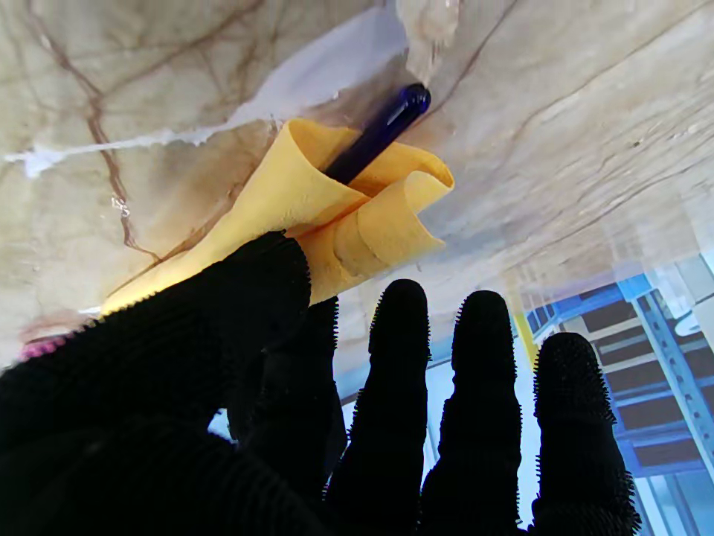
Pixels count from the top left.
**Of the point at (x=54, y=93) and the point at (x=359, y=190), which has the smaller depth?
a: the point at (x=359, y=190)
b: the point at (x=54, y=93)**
b

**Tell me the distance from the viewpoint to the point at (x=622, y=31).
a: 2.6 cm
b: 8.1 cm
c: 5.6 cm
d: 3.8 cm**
b

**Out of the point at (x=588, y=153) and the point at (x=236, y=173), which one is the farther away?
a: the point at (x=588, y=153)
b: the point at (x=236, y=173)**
a

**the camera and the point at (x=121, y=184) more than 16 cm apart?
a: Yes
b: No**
b

